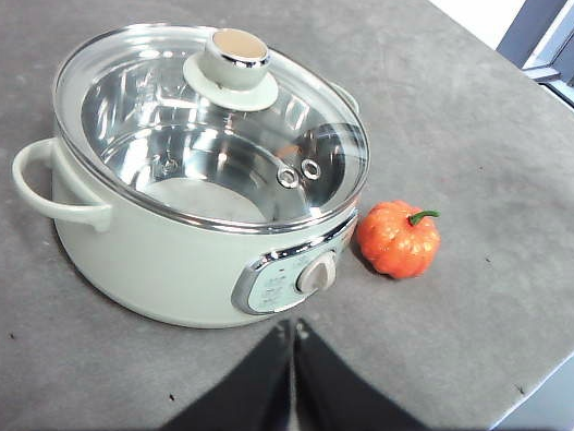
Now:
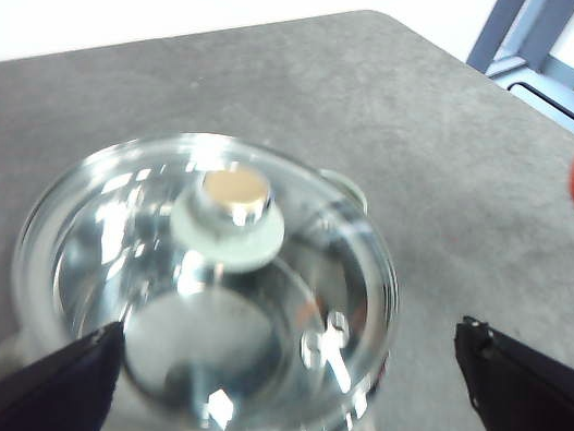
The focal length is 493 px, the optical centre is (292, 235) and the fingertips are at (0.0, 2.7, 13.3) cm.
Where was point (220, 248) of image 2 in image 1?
[222, 93]
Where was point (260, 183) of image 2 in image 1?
[260, 45]
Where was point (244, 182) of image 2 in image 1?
[247, 42]
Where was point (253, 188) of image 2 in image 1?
[253, 48]
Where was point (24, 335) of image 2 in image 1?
[57, 140]
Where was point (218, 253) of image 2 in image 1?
[220, 98]
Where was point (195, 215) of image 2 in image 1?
[204, 67]
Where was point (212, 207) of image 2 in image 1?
[219, 56]
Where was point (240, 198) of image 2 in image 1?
[242, 54]
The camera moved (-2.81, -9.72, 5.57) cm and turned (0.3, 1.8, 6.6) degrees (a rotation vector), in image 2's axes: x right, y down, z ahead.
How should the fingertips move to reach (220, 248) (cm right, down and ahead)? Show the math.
In image 1: (222, 93)
Lens distortion: small
Corrected for the turn = (222, 93) rotated by (-0.3, -1.8, -6.6) degrees = (190, 105)
Disparity in y = 105 - 248 = -143 px
Pixels from centre = 105 - 235 = -130 px
Depth = (focal length × move down - pixels from centre × move ahead) / disparity = (493 × (-9.72) - (-130) × 5.57) / (-143) = (-4791.96 - (-724.1)) / (-143) = -4067.86 / (-143) = 28.4 cm
Right of the camera = (x - centre x) × depth / focal length = (220 - 292) × 28.4 / 493 = -4.1 cm
Down from the camera = (y - centre y) × depth / focal length = (248 - 235) × 28.4 / 493 = 0.7 cm
Offset = (right, down, depth) - fingertips = (-4.1, 0.7, 28.4) - (0.0, 2.7, 13.3) = (-4.1, -2.0, 15.1) cm
If I closed now, would that point be between the fingertips? no
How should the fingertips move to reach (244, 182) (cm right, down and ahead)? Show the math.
In image 1: (247, 42)
Lens distortion: small
Corrected for the turn = (247, 42) rotated by (-0.3, -1.8, -6.6) degrees = (210, 52)
Disparity in y = 52 - 182 = -130 px
Pixels from centre = 52 - 235 = -183 px
Depth = (focal length × move down - pixels from centre × move ahead) / disparity = (493 × (-9.72) - (-183) × 5.57) / (-130) = (-4791.96 - (-1019.31)) / (-130) = -3772.65 / (-130) = 29.0 cm
Right of the camera = (x - centre x) × depth / focal length = (244 - 292) × 29.0 / 493 = -2.8 cm
Down from the camera = (y - centre y) × depth / focal length = (182 - 235) × 29.0 / 493 = -3.1 cm
Offset = (right, down, depth) - fingertips = (-2.8, -3.1, 29.0) - (0.0, 2.7, 13.3) = (-2.8, -5.8, 15.7) cm
If I closed now, would that point be between the fingertips? no
